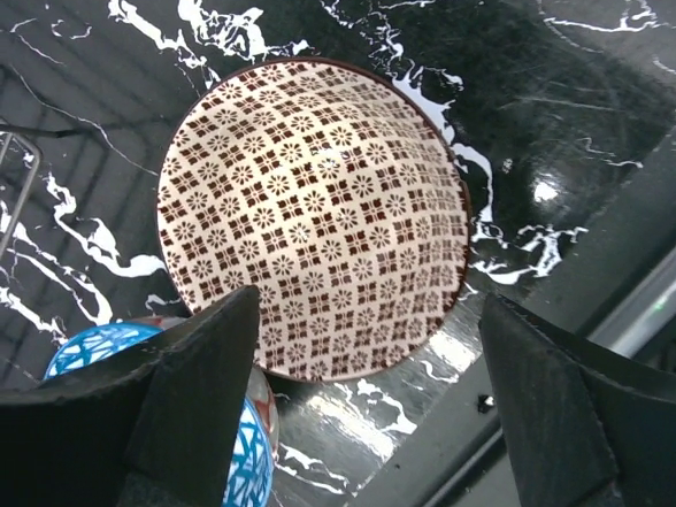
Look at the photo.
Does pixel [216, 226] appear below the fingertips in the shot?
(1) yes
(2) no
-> 2
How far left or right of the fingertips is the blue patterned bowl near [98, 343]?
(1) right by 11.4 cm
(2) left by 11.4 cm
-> 2
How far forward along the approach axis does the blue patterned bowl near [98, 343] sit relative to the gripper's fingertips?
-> 0.9 cm
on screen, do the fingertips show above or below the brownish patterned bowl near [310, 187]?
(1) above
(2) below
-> 2
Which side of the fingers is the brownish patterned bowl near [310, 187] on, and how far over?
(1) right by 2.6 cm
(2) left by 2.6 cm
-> 2
